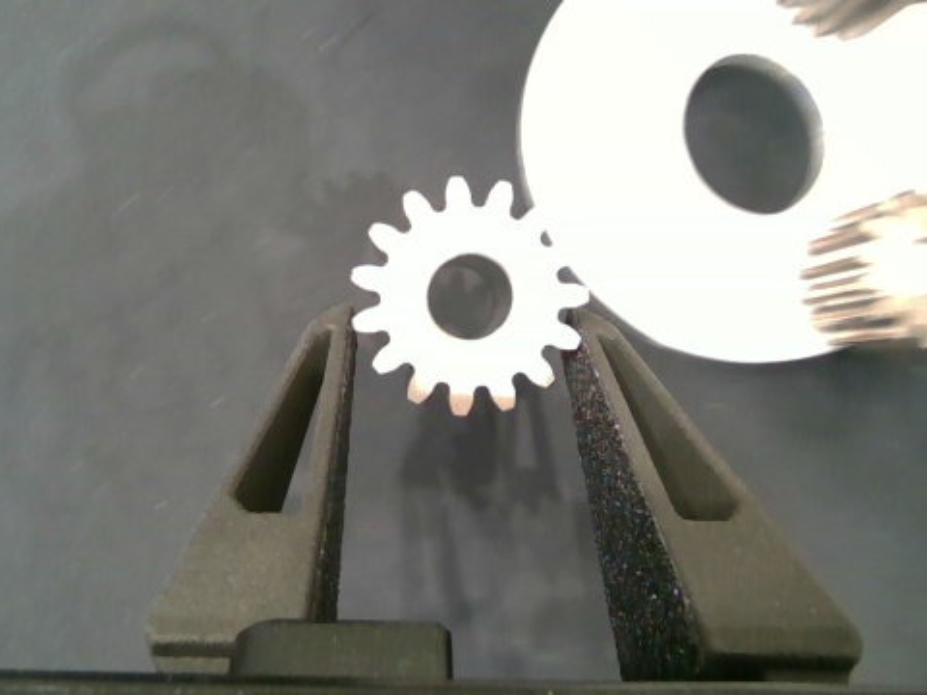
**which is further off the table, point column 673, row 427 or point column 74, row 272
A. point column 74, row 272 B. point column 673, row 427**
B

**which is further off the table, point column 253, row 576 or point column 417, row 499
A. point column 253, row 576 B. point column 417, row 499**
A

